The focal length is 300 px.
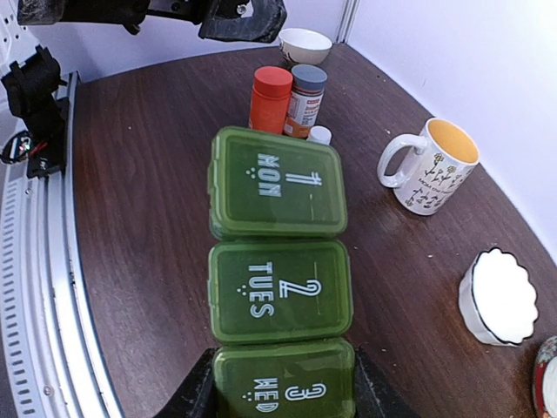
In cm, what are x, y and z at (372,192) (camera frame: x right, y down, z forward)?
(13.1, -2.2, 41.8)

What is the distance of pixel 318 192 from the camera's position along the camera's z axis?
0.272ft

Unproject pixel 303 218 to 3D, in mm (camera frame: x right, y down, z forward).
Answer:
(5, 3, 79)

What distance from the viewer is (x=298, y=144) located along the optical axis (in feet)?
0.275

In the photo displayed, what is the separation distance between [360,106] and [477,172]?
27.3cm

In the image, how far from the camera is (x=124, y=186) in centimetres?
35.5

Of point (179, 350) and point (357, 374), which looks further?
point (179, 350)

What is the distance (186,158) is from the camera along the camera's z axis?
1.308 ft

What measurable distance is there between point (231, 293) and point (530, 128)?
2.045ft

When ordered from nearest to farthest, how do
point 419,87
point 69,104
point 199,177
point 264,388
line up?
point 264,388
point 199,177
point 69,104
point 419,87

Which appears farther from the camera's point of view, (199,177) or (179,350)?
(199,177)

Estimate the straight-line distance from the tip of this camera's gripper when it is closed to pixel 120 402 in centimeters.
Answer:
24.0

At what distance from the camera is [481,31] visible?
432 millimetres

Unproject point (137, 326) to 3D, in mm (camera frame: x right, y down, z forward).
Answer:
(-149, 123, 260)

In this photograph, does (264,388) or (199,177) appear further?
(199,177)

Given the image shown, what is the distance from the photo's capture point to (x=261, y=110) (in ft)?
1.271

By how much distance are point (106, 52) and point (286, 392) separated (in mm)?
684

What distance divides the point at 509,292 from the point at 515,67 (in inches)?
16.34

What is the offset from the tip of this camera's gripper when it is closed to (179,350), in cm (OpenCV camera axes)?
(-10.4, 8.7, 16.4)

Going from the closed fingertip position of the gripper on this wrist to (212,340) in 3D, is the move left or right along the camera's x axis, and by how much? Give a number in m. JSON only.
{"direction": "left", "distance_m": 0.072}

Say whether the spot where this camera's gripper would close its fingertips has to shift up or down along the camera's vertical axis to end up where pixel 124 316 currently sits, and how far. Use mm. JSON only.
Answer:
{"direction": "down", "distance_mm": 60}

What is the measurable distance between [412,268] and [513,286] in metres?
0.177

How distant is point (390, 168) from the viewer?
0.452 metres

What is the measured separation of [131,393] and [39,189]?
0.308 m

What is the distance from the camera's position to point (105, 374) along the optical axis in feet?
0.734

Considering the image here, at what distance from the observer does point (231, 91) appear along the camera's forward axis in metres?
0.510

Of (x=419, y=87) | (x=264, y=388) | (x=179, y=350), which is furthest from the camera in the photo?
(x=419, y=87)
